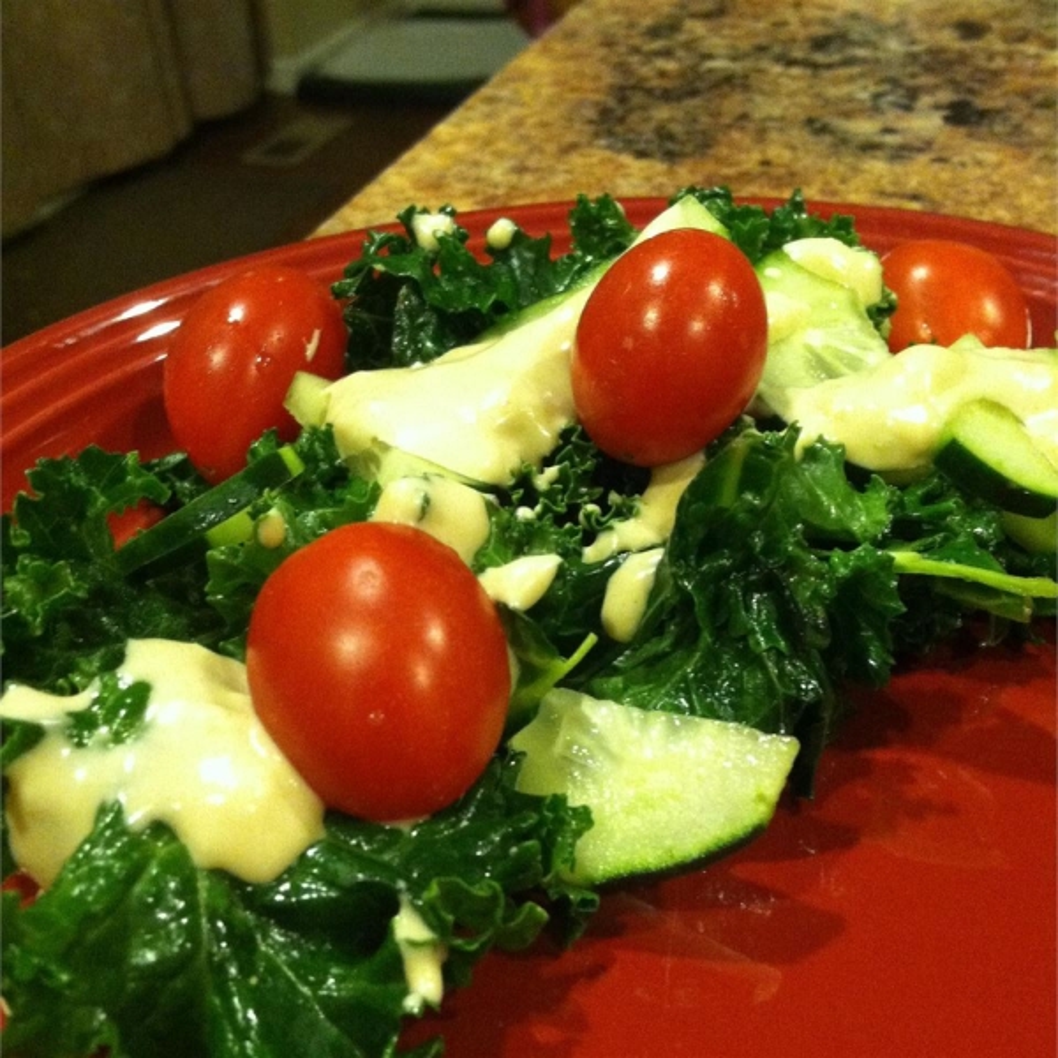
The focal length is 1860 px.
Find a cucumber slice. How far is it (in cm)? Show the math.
Position in the image: (651, 782)
Edges: (510, 743), (774, 799)
Size in pixels = √((774 − 510)² + (799 − 743)²) = 270 px
True size ≈ 2.7 cm
Depth = focal length × true size ÷ size in pixels = 1860 × 2.7 ÷ 270 = 18.6 cm
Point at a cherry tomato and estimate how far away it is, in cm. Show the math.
Position in the image: (378, 670)
Edges: (335, 529), (420, 815)
Size in pixels = √((420 − 335)² + (815 − 529)²) = 298 px
True size ≈ 2.8 cm
Depth = focal length × true size ÷ size in pixels = 1860 × 2.8 ÷ 298 = 17.5 cm
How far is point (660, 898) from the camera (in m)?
0.185
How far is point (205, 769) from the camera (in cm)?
17.0
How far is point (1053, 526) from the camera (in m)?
0.205
